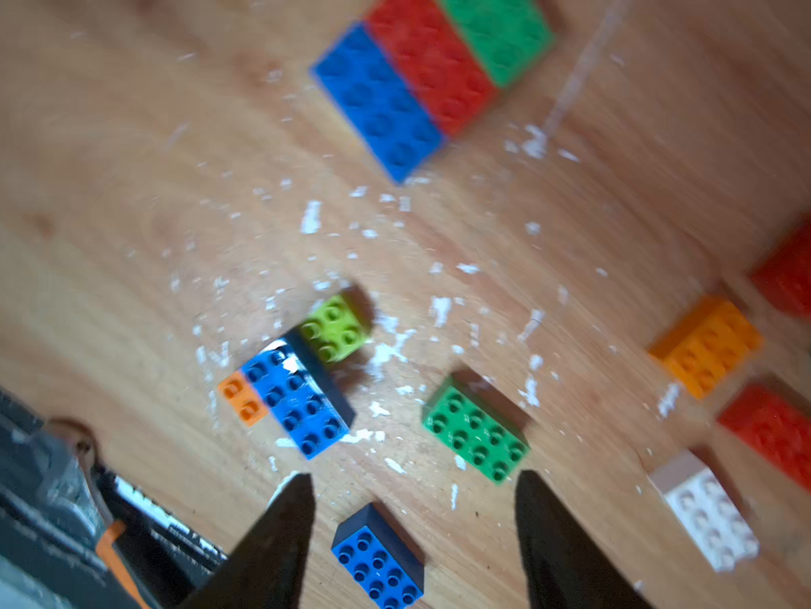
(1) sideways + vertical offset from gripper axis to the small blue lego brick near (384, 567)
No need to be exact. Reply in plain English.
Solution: It's 23 millimetres to the left and 167 millimetres down in the gripper's frame.
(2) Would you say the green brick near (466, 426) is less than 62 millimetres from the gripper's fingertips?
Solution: No.
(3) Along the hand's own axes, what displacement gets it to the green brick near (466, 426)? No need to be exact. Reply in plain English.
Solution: The fingertips will meet the green brick near (466, 426) after a gripper-frame move of 29 millimetres to the right, 73 millimetres down and 94 millimetres forward.
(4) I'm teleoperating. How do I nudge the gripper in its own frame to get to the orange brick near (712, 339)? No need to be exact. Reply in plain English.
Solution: In the end effector's own frame, reaching the orange brick near (712, 339) takes a move of 170 millimetres to the right, 21 millimetres down and 106 millimetres forward.
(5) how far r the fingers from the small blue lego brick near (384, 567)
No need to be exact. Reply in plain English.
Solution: My estimate: 182 millimetres.
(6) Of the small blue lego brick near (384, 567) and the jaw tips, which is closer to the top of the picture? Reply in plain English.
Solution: The jaw tips are closer to the top edge than the small blue lego brick near (384, 567).
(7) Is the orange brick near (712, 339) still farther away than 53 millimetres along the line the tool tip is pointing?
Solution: Yes.
